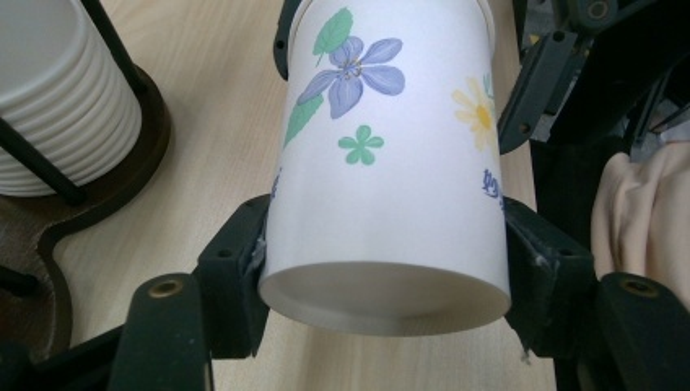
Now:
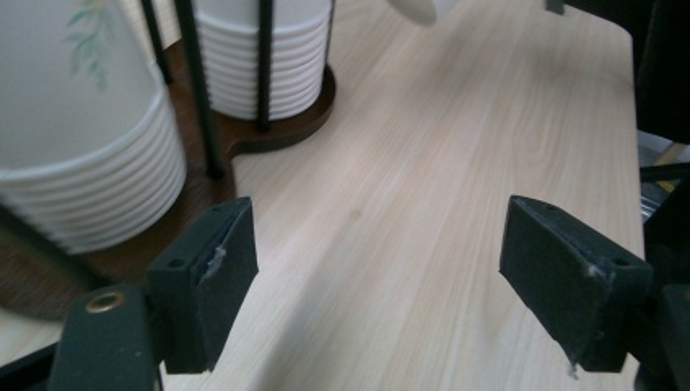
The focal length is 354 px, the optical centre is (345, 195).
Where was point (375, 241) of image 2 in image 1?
hidden
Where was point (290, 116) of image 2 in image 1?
[109, 169]
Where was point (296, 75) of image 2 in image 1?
[86, 128]
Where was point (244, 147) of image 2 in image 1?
[63, 229]
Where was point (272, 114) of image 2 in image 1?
[79, 180]
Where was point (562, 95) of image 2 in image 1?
hidden
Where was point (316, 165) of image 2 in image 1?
[164, 216]
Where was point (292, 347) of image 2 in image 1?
out of view
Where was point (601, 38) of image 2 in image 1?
out of view
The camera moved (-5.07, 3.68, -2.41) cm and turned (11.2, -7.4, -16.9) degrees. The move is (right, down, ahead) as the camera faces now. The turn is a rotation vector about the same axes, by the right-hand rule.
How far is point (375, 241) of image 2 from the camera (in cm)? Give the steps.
Same point in image 1: hidden, so can't triangulate
Estimated depth ≈ 17.3 cm
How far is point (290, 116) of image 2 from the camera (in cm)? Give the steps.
Same point in image 1: (109, 169)
Lens distortion: small
Without the rotation = (109, 169) rotated by (-11.2, 7.4, 16.9) degrees = (178, 181)
Shift in x = 178 − 290 = -112 px
Pixels from centre = 178 − 345 = -167 px
Depth = (focal length × move right − pixels from centre × move ahead) ÷ shift = (354 × (-5.07) − (-167) × (-2.41)) ÷ (-112) = (-1794.78 − 402.47) ÷ (-112) = -2197.25 ÷ (-112) = 19.6 cm
